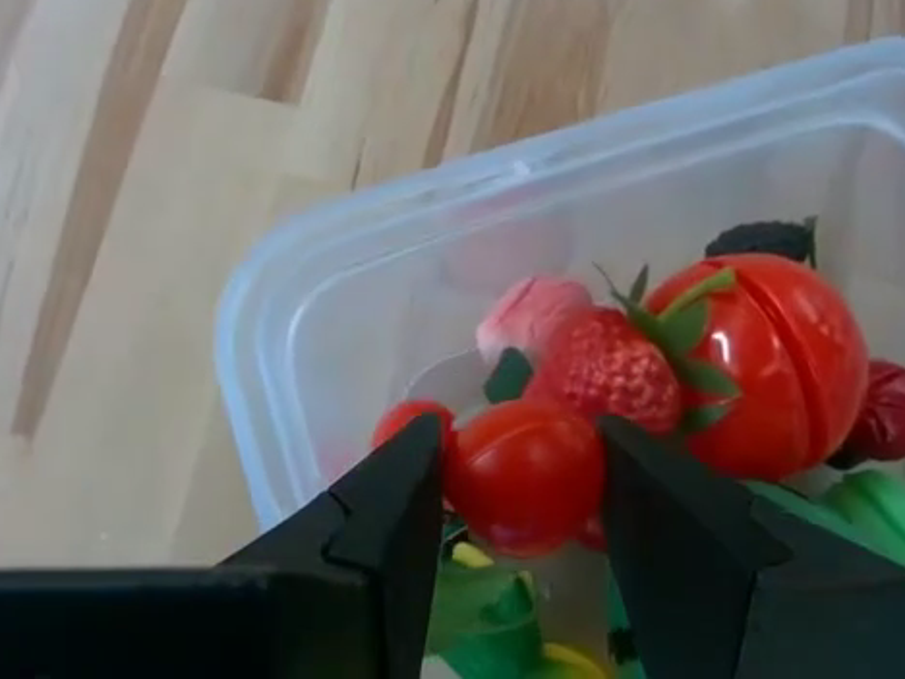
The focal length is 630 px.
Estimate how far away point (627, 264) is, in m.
0.189
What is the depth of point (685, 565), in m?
0.071
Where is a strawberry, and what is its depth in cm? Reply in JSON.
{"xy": [610, 366], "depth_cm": 12.5}
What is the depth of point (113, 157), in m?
0.185
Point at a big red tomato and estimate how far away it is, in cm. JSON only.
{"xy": [774, 360], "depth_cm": 12.8}
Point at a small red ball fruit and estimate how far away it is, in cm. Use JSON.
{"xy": [507, 490], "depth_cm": 9.2}
